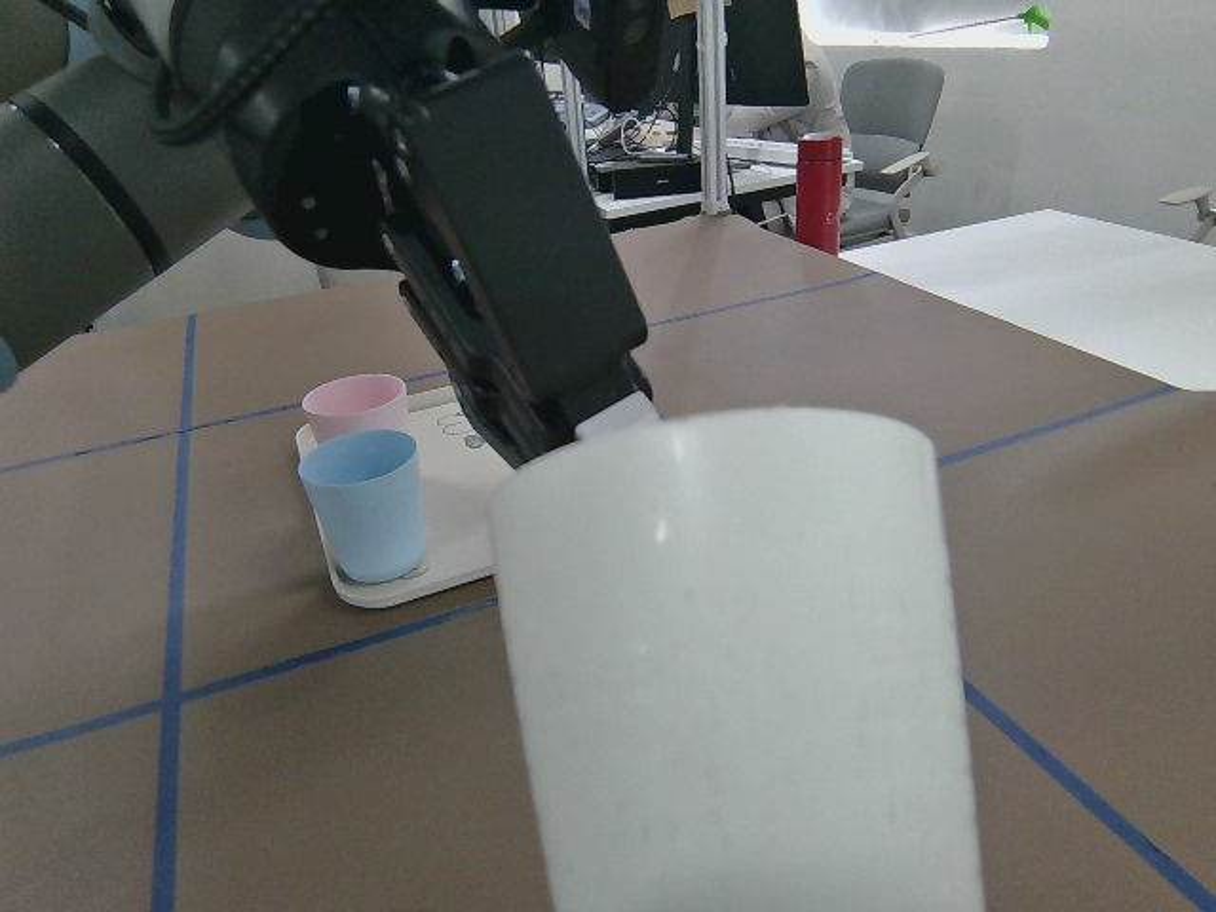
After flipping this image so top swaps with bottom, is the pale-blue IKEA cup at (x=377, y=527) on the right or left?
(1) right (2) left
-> (2) left
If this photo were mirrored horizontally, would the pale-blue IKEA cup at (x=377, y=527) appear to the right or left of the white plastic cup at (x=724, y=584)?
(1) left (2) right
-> (2) right
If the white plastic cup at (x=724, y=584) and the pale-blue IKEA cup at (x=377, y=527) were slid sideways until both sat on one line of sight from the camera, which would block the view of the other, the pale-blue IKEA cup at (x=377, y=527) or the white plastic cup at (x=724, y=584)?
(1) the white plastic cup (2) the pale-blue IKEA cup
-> (1) the white plastic cup
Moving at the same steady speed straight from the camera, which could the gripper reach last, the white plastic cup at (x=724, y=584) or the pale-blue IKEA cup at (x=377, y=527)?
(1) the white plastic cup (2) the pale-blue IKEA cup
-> (2) the pale-blue IKEA cup
